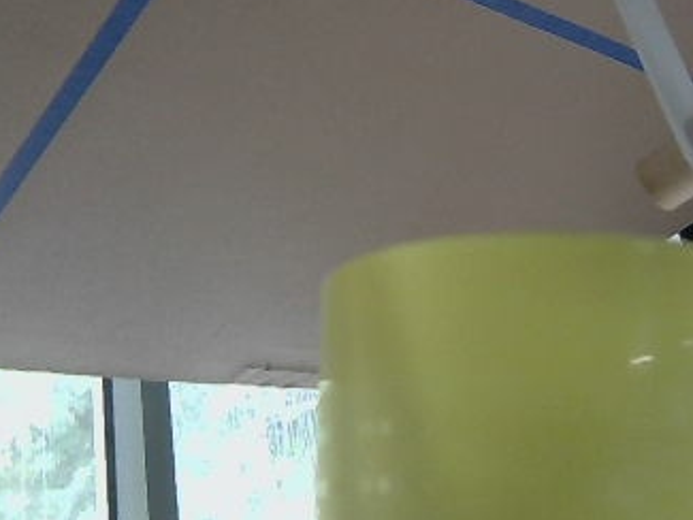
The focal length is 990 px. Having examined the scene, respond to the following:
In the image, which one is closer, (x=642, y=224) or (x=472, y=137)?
(x=472, y=137)

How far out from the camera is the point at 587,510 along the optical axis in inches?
4.11

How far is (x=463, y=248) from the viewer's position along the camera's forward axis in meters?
0.113

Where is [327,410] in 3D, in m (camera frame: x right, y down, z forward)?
(-0.002, 0.019, 0.130)

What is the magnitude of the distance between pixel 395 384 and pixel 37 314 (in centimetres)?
50.4

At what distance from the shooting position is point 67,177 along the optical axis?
47.4 centimetres

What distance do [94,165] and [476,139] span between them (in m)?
0.185

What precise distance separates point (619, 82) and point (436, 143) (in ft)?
0.318

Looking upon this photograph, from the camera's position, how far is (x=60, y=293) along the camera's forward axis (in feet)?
1.868

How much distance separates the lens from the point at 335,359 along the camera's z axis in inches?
5.05

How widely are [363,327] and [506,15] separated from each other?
32.3cm

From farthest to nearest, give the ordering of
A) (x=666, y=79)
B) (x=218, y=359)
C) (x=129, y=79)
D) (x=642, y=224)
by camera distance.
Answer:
1. (x=218, y=359)
2. (x=642, y=224)
3. (x=129, y=79)
4. (x=666, y=79)

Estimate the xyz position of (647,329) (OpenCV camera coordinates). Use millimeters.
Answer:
(33, 8, 107)

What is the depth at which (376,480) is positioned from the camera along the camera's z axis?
0.384 feet

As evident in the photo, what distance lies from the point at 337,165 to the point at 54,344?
232 mm

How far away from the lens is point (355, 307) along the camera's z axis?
0.410ft

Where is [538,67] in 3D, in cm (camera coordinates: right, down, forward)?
(9.0, -9.1, 45.3)

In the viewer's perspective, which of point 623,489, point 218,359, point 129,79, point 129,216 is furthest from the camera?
point 218,359

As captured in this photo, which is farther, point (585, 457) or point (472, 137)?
point (472, 137)

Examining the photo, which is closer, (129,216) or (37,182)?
(37,182)

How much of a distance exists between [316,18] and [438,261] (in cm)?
30.4

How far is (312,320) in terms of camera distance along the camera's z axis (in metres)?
0.657

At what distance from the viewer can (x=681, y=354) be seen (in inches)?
4.23
